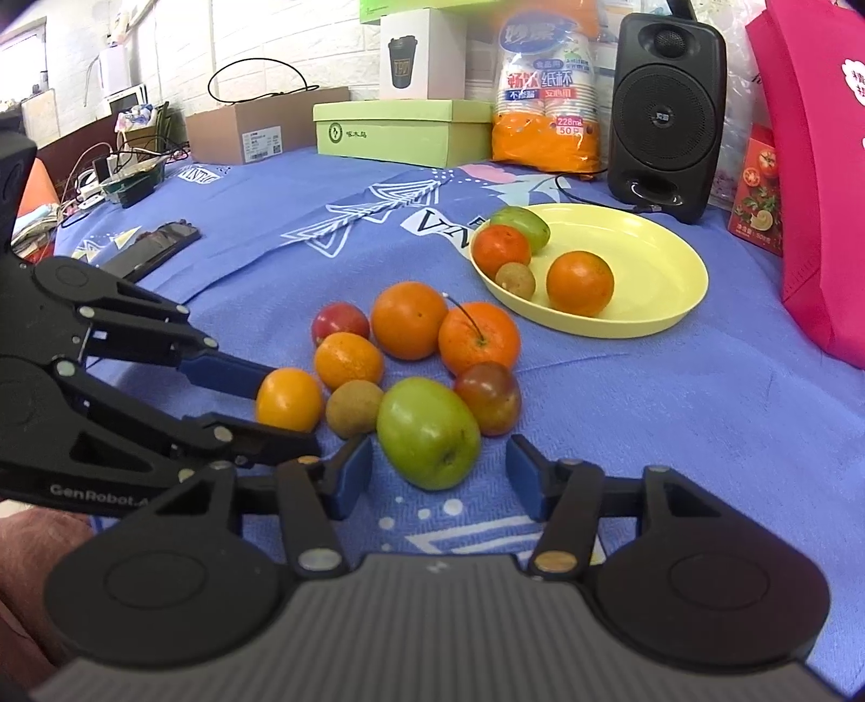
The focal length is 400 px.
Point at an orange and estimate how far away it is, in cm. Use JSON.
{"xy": [410, 310], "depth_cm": 20.5}
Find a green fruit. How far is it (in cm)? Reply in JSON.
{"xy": [427, 430], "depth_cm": 13.2}
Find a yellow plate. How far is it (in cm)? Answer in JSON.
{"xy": [662, 278], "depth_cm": 27.3}
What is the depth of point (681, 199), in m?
0.349
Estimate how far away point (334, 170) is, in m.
0.500
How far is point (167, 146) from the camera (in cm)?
118.0
